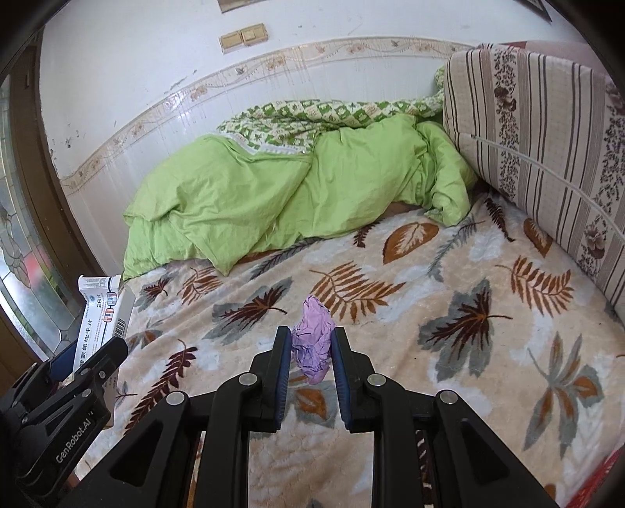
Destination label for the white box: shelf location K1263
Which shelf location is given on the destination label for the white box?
The destination label gives shelf location K1263.
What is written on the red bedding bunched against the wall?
The bedding bunched against the wall is bright green rather than red, and no writing is visible on it.
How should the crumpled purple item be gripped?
Gently, with light, even pressure
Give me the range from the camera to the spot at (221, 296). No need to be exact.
18 inches
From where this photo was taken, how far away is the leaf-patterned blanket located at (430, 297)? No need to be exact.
12 inches
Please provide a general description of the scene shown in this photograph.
The photograph shows a bed or similar soft surface covered with a leaf-patterned fabric, with bright green bedding bunched against a pale wall and a striped, floral-patterned cushion or backrest on the right. In the foreground, dark gripper jaws are positioned around a small crumpled purple item. A white box is on the left, near a second dark gripper-like device and a decorative glass panel.
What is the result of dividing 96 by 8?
Twelve
